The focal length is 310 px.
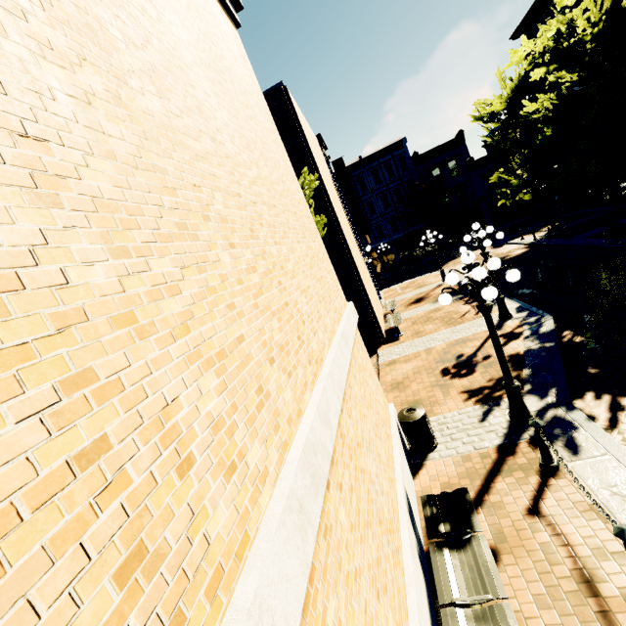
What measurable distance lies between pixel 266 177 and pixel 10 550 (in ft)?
14.0

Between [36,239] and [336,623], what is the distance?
261 centimetres

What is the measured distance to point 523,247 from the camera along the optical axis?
22094mm

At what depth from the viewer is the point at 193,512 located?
1263 mm

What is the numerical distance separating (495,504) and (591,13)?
17.3 m

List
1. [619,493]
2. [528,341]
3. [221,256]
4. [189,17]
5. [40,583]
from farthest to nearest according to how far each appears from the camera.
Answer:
1. [528,341]
2. [619,493]
3. [189,17]
4. [221,256]
5. [40,583]

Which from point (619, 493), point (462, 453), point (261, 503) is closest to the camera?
point (261, 503)

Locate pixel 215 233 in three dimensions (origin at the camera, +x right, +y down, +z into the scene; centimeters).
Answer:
(-71, -58, 230)

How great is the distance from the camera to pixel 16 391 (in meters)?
0.86

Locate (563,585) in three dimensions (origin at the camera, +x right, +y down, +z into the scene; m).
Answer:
(2.99, 3.25, 3.73)

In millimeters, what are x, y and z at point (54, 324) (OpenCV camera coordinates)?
(-843, 37, 1020)

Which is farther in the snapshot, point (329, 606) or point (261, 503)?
point (329, 606)

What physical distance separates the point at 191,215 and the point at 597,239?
21.6 m

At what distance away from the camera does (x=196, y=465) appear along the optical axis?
4.47 feet

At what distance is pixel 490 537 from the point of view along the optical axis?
4.57 m

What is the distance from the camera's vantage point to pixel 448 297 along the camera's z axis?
6090 mm

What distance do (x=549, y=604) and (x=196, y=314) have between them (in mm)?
5141

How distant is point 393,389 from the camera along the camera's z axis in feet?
32.6

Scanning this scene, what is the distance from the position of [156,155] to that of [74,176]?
74cm

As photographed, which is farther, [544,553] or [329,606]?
[544,553]

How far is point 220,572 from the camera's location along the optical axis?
1.28 meters

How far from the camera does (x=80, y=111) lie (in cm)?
146

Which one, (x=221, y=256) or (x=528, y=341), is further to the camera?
(x=528, y=341)
